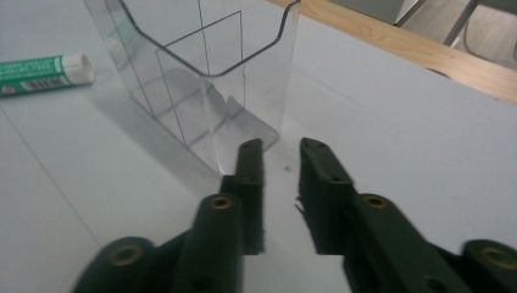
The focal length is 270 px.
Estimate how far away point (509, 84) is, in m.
0.276
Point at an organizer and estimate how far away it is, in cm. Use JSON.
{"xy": [200, 51], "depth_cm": 22.7}
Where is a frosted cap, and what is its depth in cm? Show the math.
Position in the image: (78, 68)
Endpoints: (78, 54), (78, 83)
Apparent size = 83 - 54 = 29 px
Physical size ≈ 2.4 cm
Distance from the camera = focal length * physical size / apparent size = 270 * 2.4 / 29 = 22.3 cm
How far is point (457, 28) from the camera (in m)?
1.247
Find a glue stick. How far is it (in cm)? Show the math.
Position in the image: (29, 76)
Endpoints: (43, 58), (47, 88)
Apparent size = sqrt((47 - 43)^2 + (88 - 58)^2) = 30 px
Physical size ≈ 2.4 cm
Distance from the camera = focal length * physical size / apparent size = 270 * 2.4 / 30 = 21.6 cm
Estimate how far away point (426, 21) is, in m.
1.568
